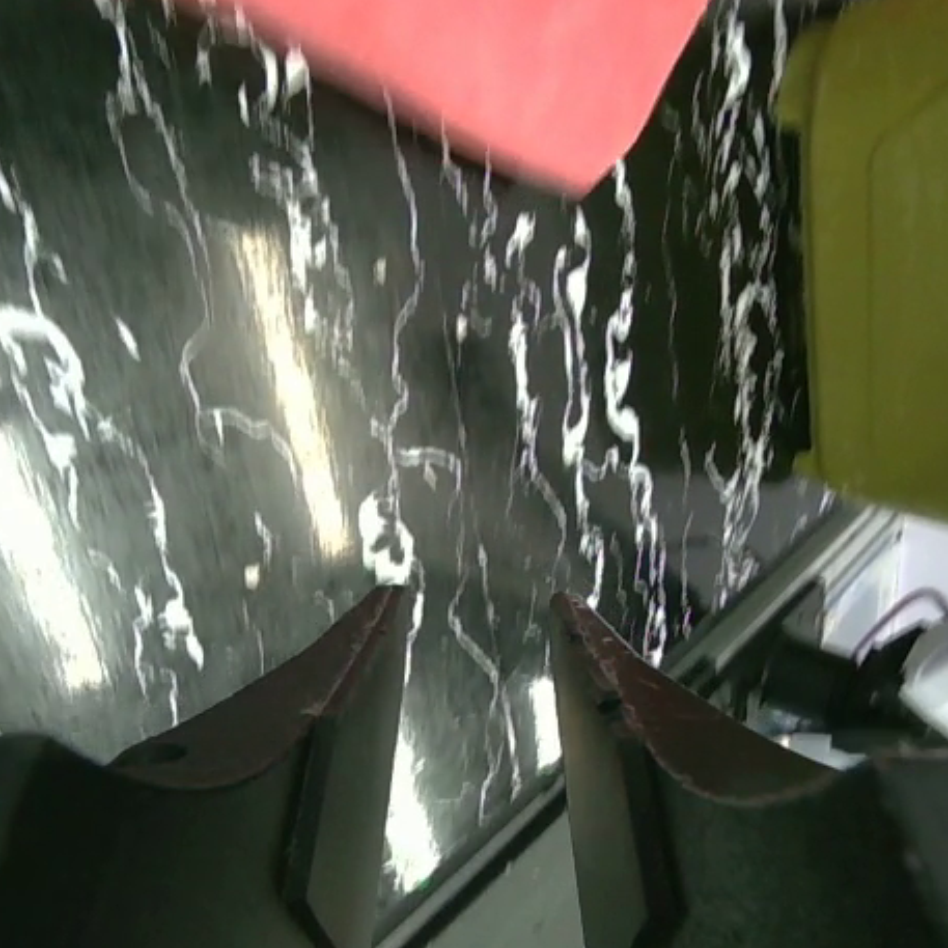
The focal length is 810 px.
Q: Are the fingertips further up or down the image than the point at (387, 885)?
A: Up.
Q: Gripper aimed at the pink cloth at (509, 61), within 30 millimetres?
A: Yep.
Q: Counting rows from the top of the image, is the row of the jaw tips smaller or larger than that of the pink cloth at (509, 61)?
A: Larger.
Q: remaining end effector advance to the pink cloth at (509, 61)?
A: 0.216 metres.
